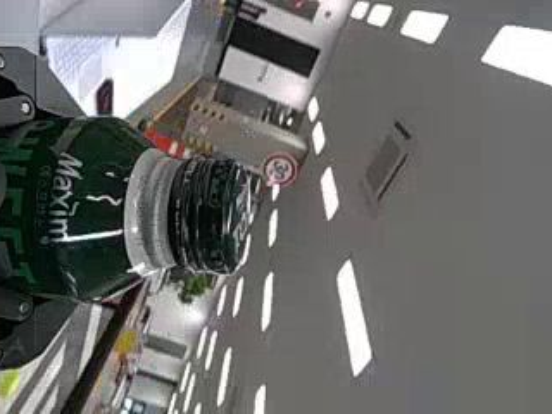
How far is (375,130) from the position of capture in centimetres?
508.5

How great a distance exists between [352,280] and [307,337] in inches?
44.90

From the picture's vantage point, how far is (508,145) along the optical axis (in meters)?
2.58

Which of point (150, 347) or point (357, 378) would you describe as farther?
point (150, 347)

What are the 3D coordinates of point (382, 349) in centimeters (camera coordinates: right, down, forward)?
(85.6, 116.2, 311.0)

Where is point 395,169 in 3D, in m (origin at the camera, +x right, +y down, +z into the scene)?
(1.240, -0.388, 4.003)

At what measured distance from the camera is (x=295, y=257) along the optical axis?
6.56m

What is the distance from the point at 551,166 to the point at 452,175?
0.86 meters

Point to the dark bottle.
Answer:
[88,207]

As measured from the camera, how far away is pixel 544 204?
7.083ft

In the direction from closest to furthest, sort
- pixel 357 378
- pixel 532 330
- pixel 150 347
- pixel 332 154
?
pixel 532 330 → pixel 357 378 → pixel 332 154 → pixel 150 347

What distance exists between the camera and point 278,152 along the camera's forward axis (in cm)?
855.4

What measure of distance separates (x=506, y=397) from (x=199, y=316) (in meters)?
9.96

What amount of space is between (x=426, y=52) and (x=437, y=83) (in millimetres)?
754

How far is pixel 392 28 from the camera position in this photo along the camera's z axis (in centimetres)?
599.8

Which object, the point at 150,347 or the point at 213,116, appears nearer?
the point at 213,116

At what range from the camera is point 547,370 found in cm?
183.5

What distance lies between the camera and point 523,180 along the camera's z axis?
2.35m
